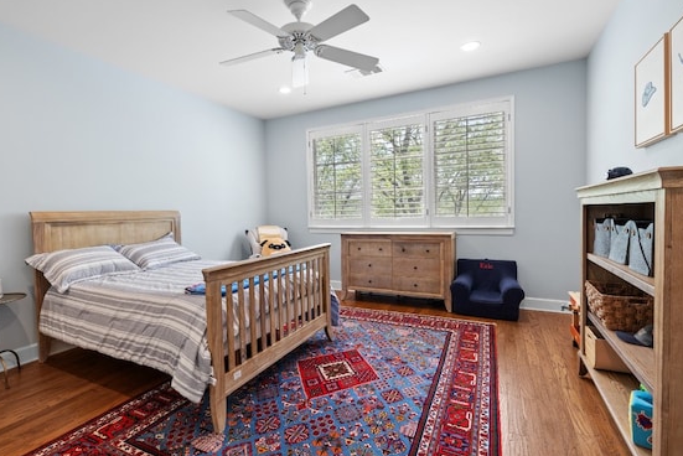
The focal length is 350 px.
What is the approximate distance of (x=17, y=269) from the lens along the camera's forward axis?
8.52 ft

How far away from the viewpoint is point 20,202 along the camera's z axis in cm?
261

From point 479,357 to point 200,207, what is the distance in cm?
350

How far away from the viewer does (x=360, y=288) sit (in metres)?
4.31

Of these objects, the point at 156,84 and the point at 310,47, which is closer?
the point at 310,47

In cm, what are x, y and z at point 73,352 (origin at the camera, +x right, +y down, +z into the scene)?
(-233, 108, 288)

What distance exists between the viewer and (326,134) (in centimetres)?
500

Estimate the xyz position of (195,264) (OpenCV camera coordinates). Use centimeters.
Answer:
(-142, 35, 327)

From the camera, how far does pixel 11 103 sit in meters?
2.55

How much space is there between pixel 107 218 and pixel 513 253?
4.27 m

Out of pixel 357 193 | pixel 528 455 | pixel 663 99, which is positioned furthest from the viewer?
pixel 357 193

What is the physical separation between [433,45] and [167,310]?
121 inches

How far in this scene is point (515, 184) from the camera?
398 cm

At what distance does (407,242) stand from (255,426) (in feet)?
8.87

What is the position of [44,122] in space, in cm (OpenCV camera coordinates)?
(-249, -89, 275)

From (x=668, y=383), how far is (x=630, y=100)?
83.2 inches

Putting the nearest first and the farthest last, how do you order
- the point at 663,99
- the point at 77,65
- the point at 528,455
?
1. the point at 528,455
2. the point at 663,99
3. the point at 77,65

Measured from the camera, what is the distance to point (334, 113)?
4.93m

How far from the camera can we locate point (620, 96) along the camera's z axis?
2.68m

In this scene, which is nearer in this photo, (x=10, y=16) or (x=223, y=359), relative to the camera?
(x=223, y=359)

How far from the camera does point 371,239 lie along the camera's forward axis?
4.23 meters

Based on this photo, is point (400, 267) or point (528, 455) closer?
point (528, 455)

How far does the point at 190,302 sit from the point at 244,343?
39 centimetres
